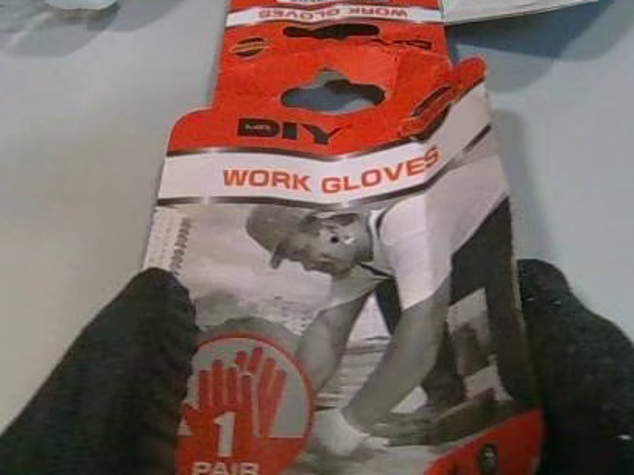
Work out whether point (190,38) or point (502,190) is the more distant one.
point (190,38)
Say the depth of point (605,61). Report lengths in m. Just the number.
0.140
I need to know which is nearer the camera, point (254,64) or point (55,52).
point (254,64)
What's the range from the camera to point (19,159)? Report lengths in m. Just the number.
0.141
Point (440,310) is how far from the camera? Report lengths in m. Just the number.
0.097
